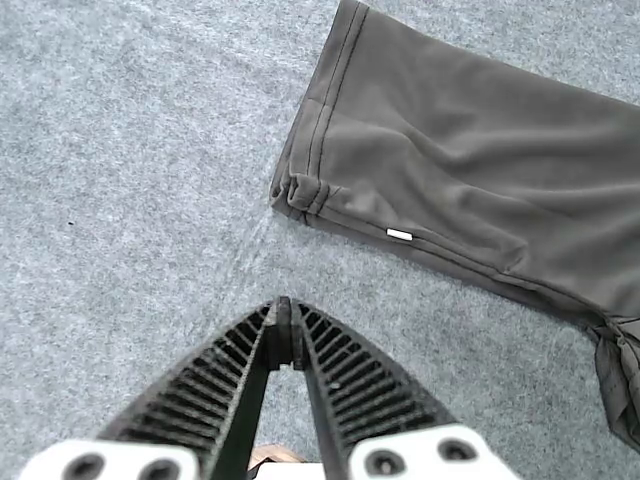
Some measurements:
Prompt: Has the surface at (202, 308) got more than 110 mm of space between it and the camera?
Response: yes

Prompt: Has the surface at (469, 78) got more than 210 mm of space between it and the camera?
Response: yes

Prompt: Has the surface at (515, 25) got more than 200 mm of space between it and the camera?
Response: yes

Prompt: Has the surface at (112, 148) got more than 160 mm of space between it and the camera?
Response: yes

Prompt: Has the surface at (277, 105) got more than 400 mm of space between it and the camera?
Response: no

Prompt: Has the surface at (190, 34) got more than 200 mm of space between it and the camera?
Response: yes

